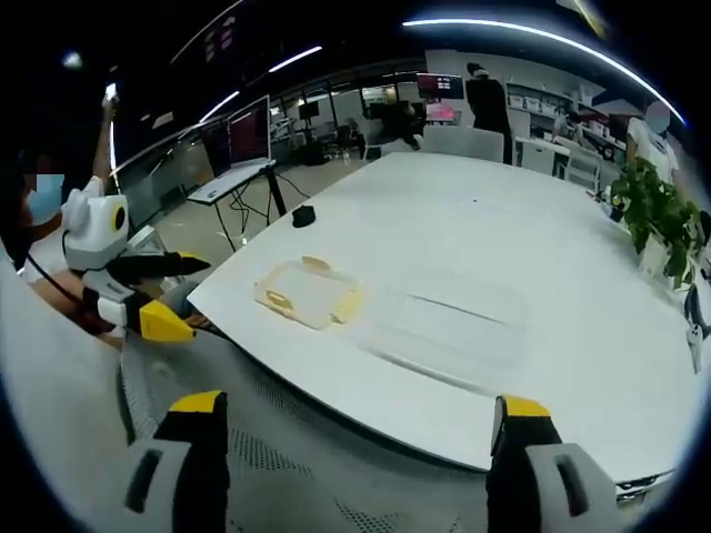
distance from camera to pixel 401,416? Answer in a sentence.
The depth of pixel 401,416 is 8.4 in.
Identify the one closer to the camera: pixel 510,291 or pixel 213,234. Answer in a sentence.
Between pixel 510,291 and pixel 213,234, the one closer to the camera is pixel 510,291.
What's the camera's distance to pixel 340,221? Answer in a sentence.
Pixel 340,221 appears at a camera distance of 22.0 in.
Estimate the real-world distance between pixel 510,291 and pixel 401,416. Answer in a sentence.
The direct distance between pixel 510,291 and pixel 401,416 works out to 9.8 in.
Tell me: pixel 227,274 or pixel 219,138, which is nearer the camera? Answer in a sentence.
Comparing how far pixel 227,274 and pixel 219,138 are from the camera, the nearer is pixel 227,274.
